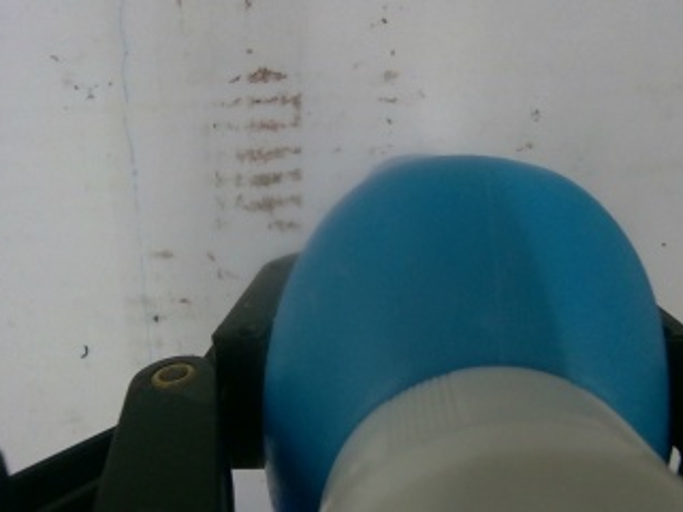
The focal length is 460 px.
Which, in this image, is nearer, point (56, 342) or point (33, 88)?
point (33, 88)

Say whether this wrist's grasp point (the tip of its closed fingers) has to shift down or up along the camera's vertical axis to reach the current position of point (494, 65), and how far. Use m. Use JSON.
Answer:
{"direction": "up", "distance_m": 0.091}

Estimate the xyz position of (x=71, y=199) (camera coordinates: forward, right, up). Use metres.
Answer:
(0.226, -0.124, 0.026)

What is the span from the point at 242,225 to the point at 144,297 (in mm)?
61

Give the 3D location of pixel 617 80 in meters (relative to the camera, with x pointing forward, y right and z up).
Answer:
(0.192, 0.121, 0.077)

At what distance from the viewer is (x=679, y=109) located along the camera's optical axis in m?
0.191

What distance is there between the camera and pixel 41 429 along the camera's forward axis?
251mm

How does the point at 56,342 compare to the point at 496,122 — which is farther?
the point at 56,342

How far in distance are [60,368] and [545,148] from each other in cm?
25.6

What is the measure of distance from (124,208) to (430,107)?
0.147 m

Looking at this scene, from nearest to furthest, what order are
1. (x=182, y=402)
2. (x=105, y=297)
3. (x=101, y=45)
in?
(x=182, y=402) < (x=101, y=45) < (x=105, y=297)

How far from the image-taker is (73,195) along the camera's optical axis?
22.6cm

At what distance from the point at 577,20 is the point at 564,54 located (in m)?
0.015

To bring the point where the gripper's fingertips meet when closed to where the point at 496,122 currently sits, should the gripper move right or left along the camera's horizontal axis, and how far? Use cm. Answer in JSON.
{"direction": "right", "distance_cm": 4.8}

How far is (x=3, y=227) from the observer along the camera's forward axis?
0.232 metres

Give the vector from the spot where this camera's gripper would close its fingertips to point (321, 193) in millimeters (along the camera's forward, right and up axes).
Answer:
(101, -30, 36)

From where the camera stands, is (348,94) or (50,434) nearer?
(348,94)

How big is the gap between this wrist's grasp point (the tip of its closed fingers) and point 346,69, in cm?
12.8

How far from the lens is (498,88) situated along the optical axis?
0.648 feet

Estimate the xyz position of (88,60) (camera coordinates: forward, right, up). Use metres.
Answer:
(0.213, -0.110, 0.086)

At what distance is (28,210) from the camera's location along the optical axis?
22.9 centimetres

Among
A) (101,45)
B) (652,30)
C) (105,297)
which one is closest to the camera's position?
(652,30)

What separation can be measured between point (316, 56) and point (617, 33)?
13.1cm

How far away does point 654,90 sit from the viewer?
191 mm

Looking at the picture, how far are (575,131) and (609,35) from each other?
0.042 metres

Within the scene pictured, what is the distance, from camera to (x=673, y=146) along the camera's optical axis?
0.637ft

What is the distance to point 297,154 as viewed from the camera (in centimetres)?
21.1
